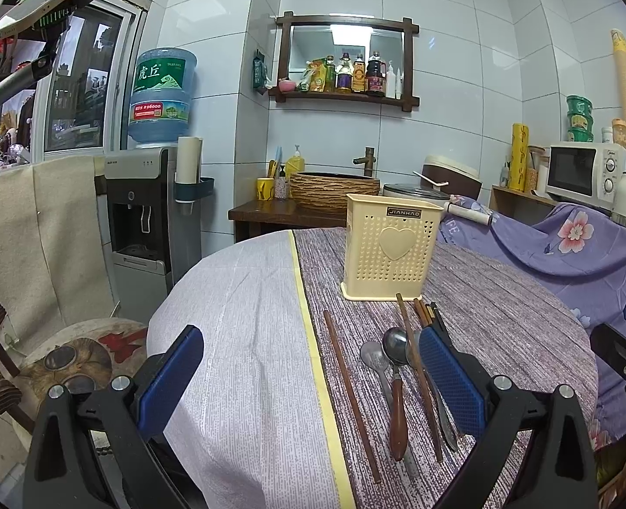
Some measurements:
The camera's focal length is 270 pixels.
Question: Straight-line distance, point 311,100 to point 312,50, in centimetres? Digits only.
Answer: 31.1

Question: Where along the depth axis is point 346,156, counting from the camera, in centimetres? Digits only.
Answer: 131.6

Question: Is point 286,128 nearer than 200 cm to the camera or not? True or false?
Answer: true

